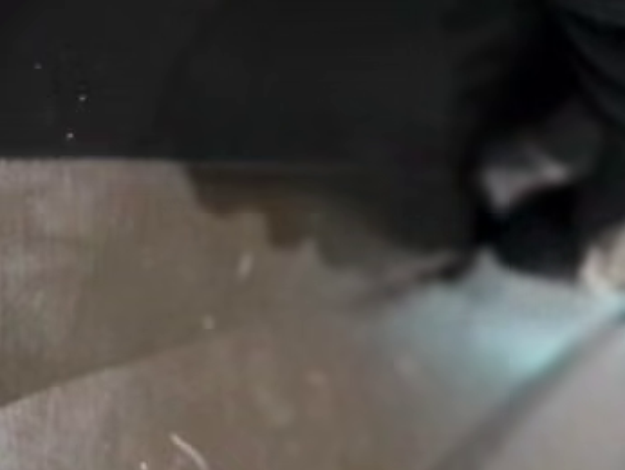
3D distance between the spot at pixel (165,78) and the spot at pixel (33,253) (centimetres) ... 3.0
depth at the spot at pixel (165,78) (centimetres) ... 7.9
the spot at pixel (56,208) z distance from camera (centimetres) ... 7.2
the spot at pixel (33,217) observed depth (centimetres) ... 7.0
